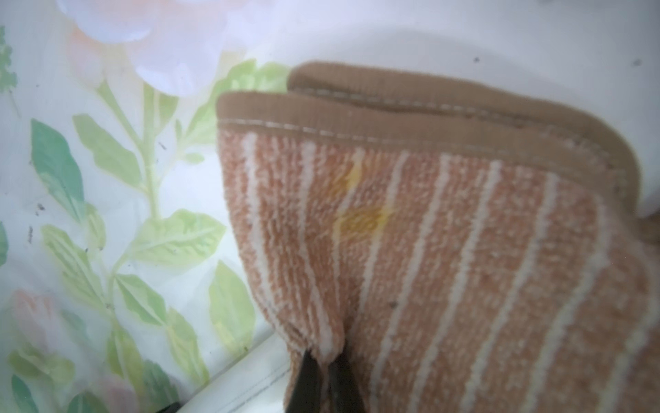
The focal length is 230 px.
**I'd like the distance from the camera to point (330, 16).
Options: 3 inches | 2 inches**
3 inches

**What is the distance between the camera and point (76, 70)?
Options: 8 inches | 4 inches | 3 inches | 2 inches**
4 inches

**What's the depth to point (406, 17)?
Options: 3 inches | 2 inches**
3 inches

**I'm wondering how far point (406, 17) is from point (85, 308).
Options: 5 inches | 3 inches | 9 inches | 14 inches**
9 inches

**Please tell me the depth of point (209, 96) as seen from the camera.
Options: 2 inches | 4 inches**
4 inches

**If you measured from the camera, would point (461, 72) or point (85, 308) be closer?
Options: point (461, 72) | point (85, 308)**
point (461, 72)

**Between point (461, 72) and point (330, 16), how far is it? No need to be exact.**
2 inches.

